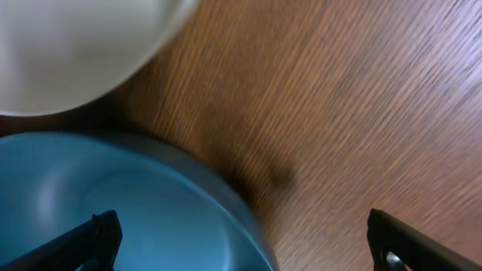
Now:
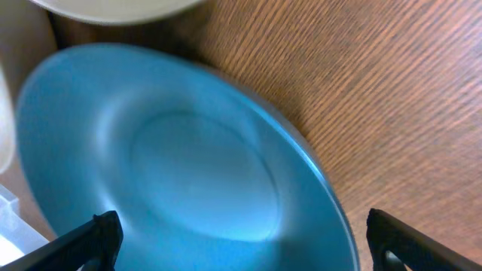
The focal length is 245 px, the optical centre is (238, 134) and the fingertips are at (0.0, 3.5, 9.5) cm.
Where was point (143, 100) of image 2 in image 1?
[83, 169]
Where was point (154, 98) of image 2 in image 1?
[93, 166]
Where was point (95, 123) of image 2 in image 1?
[36, 196]
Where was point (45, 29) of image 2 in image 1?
out of view
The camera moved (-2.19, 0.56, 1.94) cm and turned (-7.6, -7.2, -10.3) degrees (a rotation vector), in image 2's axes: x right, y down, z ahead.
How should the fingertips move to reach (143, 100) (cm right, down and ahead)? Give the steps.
Match in image 1: (83, 169)
Lens distortion: small, but the point shifts too little to triangulate reliably
Depth: about 14.2 cm
Right of the camera = (x - centre x) * depth / focal length = (143 - 238) * 14.2 / 245 = -5.5 cm
Down from the camera = (y - centre y) * depth / focal length = (100 - 134) * 14.2 / 245 = -2.0 cm
Offset = (right, down, depth) - fingertips = (-5.5, -2.0, 14.2) - (0.0, 3.5, 9.5) = (-5.5, -5.5, 4.7) cm
Between the fingers? no
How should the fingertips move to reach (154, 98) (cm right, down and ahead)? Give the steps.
Match in image 1: (93, 166)
Lens distortion: small
Without the rotation = (93, 166) rotated by (7.6, 7.2, 10.3) degrees = (132, 110)
Parallax in x = 132 - 154 = -22 px
Pixels from centre = 132 - 238 = -106 px
Depth = (focal length * move right - pixels from centre * move ahead) / parallax = (245 * (-2.19) - (-106) * 1.94) / (-22) = (-536.55 - (-205.64)) / (-22) = -330.91 / (-22) = 15.0 cm
Right of the camera = (x - centre x) * depth / focal length = (154 - 238) * 15.0 / 245 = -5.1 cm
Down from the camera = (y - centre y) * depth / focal length = (98 - 134) * 15.0 / 245 = -2.2 cm
Offset = (right, down, depth) - fingertips = (-5.1, -2.2, 15.0) - (0.0, 3.5, 9.5) = (-5.1, -5.7, 5.5) cm
Between the fingers? no
